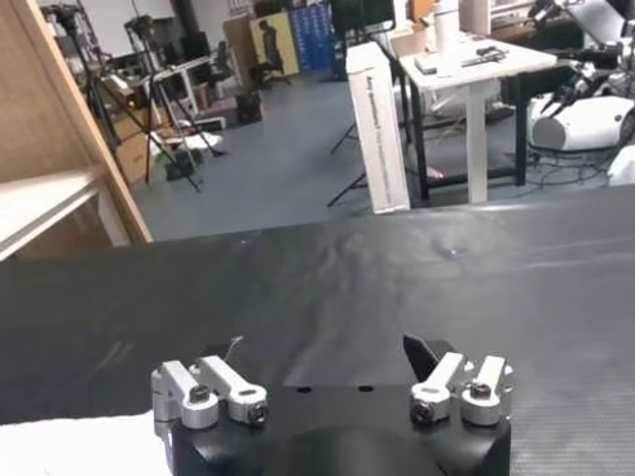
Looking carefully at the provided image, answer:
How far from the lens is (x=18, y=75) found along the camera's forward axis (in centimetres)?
142.4

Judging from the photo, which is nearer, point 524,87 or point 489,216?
point 489,216

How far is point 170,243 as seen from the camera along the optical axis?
654mm

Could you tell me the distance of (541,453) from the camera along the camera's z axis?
0.882ft

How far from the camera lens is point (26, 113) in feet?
4.854

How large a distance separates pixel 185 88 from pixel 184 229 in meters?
3.309

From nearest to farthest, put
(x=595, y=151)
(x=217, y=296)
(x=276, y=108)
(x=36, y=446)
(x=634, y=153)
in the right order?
(x=36, y=446) < (x=217, y=296) < (x=634, y=153) < (x=595, y=151) < (x=276, y=108)

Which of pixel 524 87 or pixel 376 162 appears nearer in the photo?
pixel 376 162

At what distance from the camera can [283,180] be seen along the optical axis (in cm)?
320.7

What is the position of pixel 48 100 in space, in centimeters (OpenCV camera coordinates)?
(-95.0, -48.5, 146.6)

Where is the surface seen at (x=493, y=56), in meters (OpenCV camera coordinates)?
(0.518, -0.536, 1.275)

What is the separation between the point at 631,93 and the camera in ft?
9.558

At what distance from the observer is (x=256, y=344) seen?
41.2 cm

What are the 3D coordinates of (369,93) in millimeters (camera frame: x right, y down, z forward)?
(140, -395, 1177)

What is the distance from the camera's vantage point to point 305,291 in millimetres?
473

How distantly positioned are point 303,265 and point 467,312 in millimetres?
203

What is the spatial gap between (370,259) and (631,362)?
0.260 m

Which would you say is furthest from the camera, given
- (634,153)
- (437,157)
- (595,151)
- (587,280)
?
(437,157)

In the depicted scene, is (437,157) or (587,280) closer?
(587,280)

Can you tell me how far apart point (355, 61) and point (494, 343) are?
1164mm

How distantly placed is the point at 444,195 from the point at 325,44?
506.3 cm

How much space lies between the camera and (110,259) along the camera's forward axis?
2.131 ft

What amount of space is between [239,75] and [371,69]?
5.594 metres
